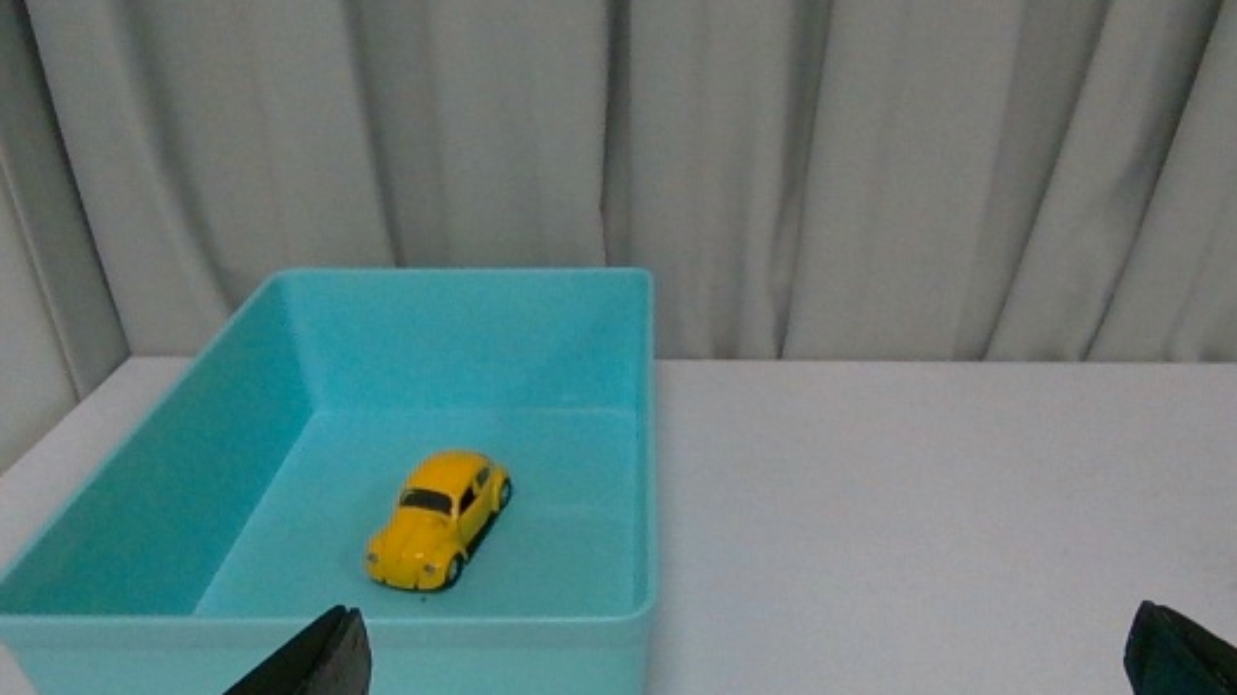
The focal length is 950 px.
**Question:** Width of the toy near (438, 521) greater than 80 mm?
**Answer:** No.

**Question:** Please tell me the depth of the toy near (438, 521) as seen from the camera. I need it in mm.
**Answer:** Approx. 457 mm.

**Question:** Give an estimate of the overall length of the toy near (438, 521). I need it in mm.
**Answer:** Approx. 81 mm.

